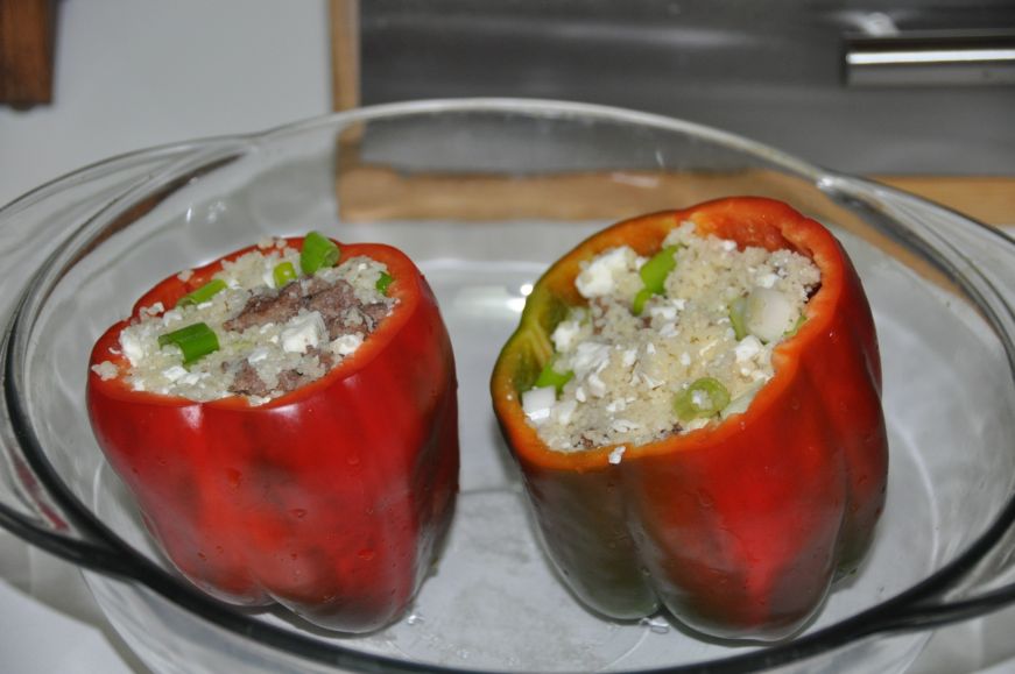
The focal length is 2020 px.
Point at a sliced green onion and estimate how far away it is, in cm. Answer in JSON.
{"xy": [654, 276], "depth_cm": 45.7}
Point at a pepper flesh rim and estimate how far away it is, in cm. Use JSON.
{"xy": [648, 242], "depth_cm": 46.7}
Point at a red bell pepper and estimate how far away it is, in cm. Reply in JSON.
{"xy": [730, 474], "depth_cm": 41.4}
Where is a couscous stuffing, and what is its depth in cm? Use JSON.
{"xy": [255, 326], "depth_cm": 43.8}
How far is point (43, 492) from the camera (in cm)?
40.1
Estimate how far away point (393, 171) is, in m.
0.553
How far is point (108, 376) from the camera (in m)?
0.430
